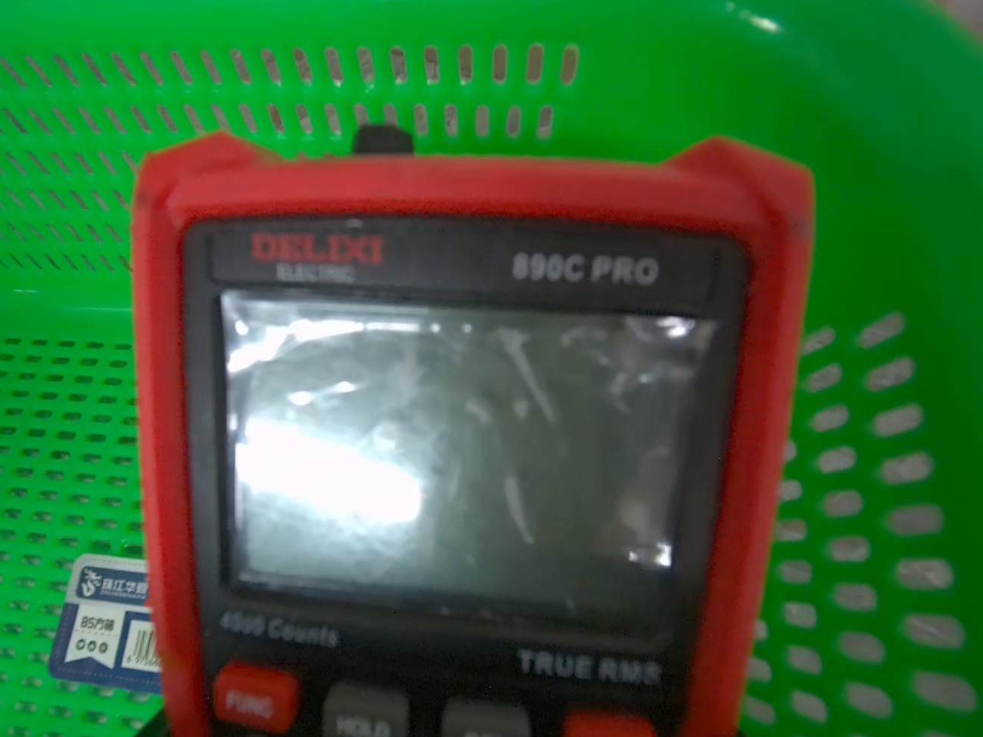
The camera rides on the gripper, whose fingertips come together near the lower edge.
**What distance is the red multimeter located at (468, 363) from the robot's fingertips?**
6.8cm.

